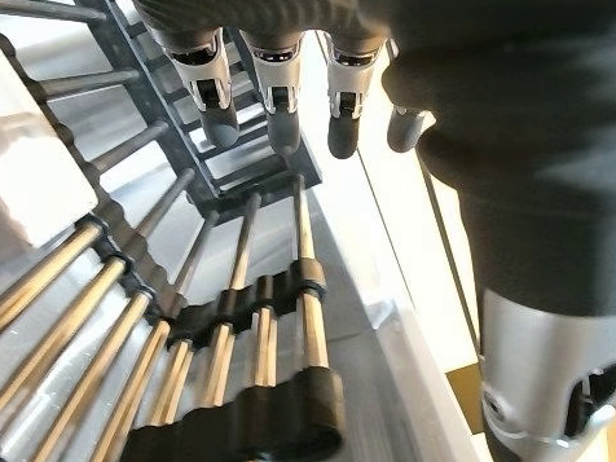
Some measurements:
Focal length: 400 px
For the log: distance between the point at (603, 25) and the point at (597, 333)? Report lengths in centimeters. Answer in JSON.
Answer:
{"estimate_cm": 4.2}
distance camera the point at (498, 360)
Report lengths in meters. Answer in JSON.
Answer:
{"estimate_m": 0.073}
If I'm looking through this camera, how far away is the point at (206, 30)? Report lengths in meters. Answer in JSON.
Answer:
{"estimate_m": 0.095}
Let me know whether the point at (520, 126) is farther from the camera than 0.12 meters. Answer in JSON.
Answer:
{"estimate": false}
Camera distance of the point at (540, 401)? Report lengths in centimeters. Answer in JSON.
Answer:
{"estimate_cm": 7.1}
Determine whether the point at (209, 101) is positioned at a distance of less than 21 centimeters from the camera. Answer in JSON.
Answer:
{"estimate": true}
